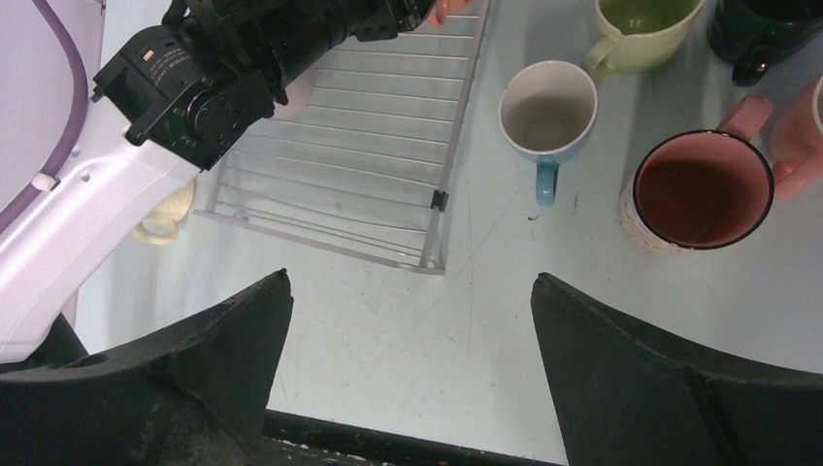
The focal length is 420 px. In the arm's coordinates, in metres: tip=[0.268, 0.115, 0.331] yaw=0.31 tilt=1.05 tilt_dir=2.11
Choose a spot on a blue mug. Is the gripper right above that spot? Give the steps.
Blue mug: at (546, 114)
Where the gripper would land: (523, 281)
Offset right in the image ≈ 0.033 m
Offset up in the image ≈ 0.172 m
Image right, in the arm's axes = (cos(yaw), sin(yaw)) = (cos(0.31), sin(0.31)) = (0.952, 0.305)
Image up, in the arm's axes = (-sin(yaw), cos(yaw)) = (-0.305, 0.952)
Move = offset right × image right + offset up × image up = 0.033 × (0.952, 0.305) + 0.172 × (-0.305, 0.952) = (-0.021, 0.174) m
Target = tip + move = (0.268, 0.115) + (-0.021, 0.174) = (0.247, 0.289) m
Length of the move = √((-0.021)² + 0.174²) = 0.175 m
Lined up (within 0.02 m)? 0.175 ≥ 0.02, so no
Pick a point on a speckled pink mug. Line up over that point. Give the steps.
Speckled pink mug: at (698, 194)
Where the gripper would land: (523, 281)
Offset right in the image ≈ 0.165 m
Offset up in the image ≈ 0.080 m
Image right, in the arm's axes = (cos(yaw), sin(yaw)) = (cos(0.31), sin(0.31)) = (0.952, 0.305)
Image up, in the arm's axes = (-sin(yaw), cos(yaw)) = (-0.305, 0.952)
Move = offset right × image right + offset up × image up = 0.165 × (0.952, 0.305) + 0.080 × (-0.305, 0.952) = (0.133, 0.126) m
Target = tip + move = (0.268, 0.115) + (0.133, 0.126) = (0.401, 0.241) m
Length of the move = √(0.133² + 0.126²) = 0.183 m
Lined up already (within 0.02 m)? 0.183 ≥ 0.02, so no
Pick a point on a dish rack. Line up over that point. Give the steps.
Dish rack: at (333, 175)
Where the gripper would land: (523, 281)
Offset right in the image ≈ -0.235 m
Offset up in the image ≈ 0.137 m
Image right, in the arm's axes = (cos(yaw), sin(yaw)) = (cos(0.31), sin(0.31)) = (0.952, 0.305)
Image up, in the arm's axes = (-sin(yaw), cos(yaw)) = (-0.305, 0.952)
Move = offset right × image right + offset up × image up = -0.235 × (0.952, 0.305) + 0.137 × (-0.305, 0.952) = (-0.266, 0.059) m
Target = tip + move = (0.268, 0.115) + (-0.266, 0.059) = (0.002, 0.174) m
Length of the move = √((-0.266)² + 0.059²) = 0.272 m
Lined up already (within 0.02 m)? 0.272 ≥ 0.02, so no
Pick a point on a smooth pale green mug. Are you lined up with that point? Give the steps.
Smooth pale green mug: at (627, 43)
Where the gripper would land: (523, 281)
Offset right in the image ≈ 0.105 m
Offset up in the image ≈ 0.205 m
Image right, in the arm's axes = (cos(yaw), sin(yaw)) = (cos(0.31), sin(0.31)) = (0.952, 0.305)
Image up, in the arm's axes = (-sin(yaw), cos(yaw)) = (-0.305, 0.952)
Move = offset right × image right + offset up × image up = 0.105 × (0.952, 0.305) + 0.205 × (-0.305, 0.952) = (0.037, 0.227) m
Target = tip + move = (0.268, 0.115) + (0.037, 0.227) = (0.305, 0.342) m
Length of the move = √(0.037² + 0.227²) = 0.230 m
Lined up (within 0.02 m)? 0.230 ≥ 0.02, so no
